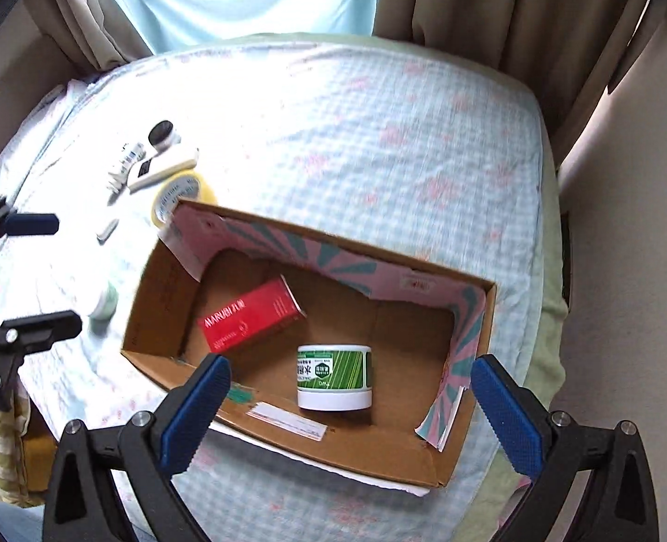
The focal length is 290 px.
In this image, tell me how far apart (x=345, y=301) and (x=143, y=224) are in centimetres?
34.9

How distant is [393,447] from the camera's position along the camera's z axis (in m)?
0.208

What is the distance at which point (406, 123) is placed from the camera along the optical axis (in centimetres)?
38.3

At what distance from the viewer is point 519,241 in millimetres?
306

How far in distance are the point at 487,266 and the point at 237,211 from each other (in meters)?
0.279

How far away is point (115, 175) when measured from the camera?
1.282ft

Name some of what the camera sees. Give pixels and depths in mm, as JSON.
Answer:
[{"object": "carton", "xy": [251, 321], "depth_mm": 272}, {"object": "box", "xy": [483, 330], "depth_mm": 191}, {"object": "jar", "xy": [334, 377], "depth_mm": 223}]

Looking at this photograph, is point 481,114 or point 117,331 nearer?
point 117,331

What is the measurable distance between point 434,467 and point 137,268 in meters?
0.449

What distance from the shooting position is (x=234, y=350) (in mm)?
279

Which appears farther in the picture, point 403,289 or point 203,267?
point 203,267

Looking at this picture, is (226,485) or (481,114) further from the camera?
(481,114)

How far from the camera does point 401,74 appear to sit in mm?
430

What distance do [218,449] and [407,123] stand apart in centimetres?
50.9

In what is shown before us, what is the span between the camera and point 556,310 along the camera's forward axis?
29.0 cm

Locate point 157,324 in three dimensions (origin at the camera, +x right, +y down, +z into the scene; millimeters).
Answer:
(-193, 57, 266)

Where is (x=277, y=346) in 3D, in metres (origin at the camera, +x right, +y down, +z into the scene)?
(-0.061, 0.081, 0.299)

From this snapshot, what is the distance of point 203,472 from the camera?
25.2 centimetres
